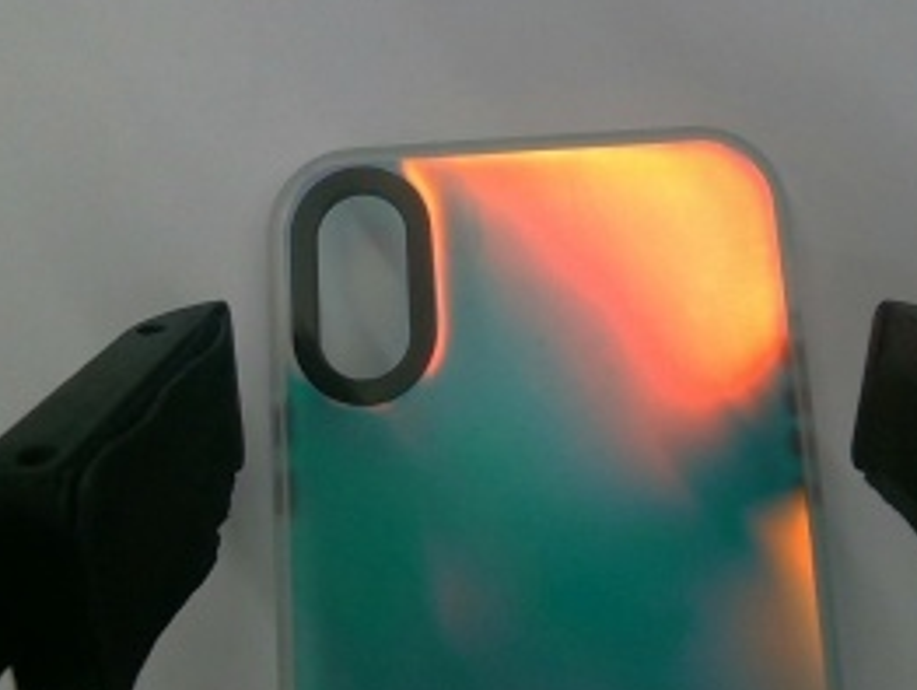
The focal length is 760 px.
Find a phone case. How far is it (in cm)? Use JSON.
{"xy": [547, 551], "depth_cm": 8.8}
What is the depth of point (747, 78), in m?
0.123
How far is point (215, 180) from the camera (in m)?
0.119
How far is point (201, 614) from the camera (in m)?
0.112
